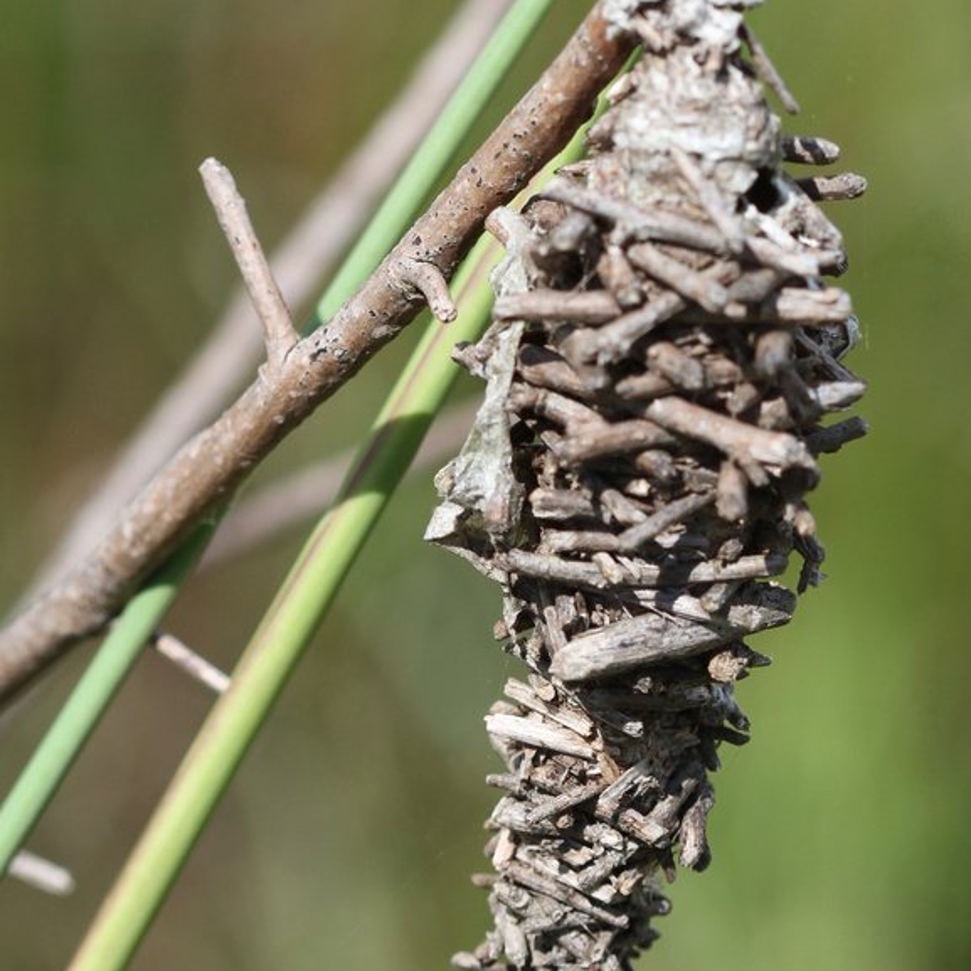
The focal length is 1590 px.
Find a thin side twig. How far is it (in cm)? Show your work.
Position in the image: (315, 493)
Edge pixels: (199, 566), (475, 414)
Span in pixels = sqrt((475 - 199)^2 + (566 - 414)^2) = 315 px
Real span: about 1.3 cm
Depth = focal length * real span / span in pixels = 1590 * 1.3 / 315 = 6.6 cm
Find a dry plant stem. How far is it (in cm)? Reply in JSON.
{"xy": [318, 236], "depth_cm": 6.1}
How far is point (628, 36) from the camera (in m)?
0.034
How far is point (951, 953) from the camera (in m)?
0.083
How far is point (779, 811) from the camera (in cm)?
8.2
